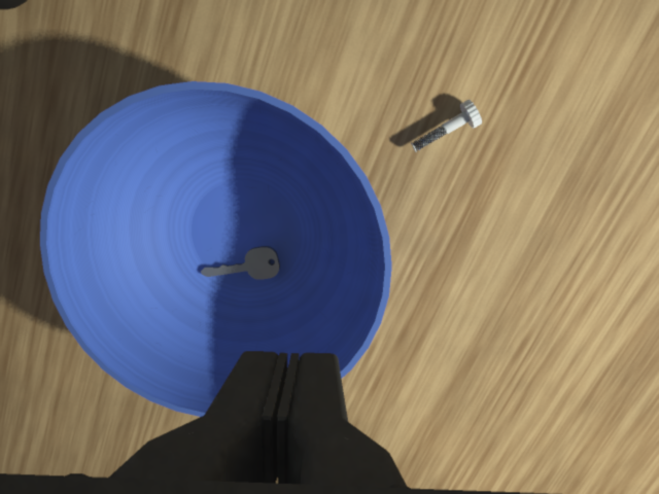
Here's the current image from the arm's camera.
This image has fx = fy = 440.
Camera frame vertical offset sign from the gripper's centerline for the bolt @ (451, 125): up
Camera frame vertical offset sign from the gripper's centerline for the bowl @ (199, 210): up
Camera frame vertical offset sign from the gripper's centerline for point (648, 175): up
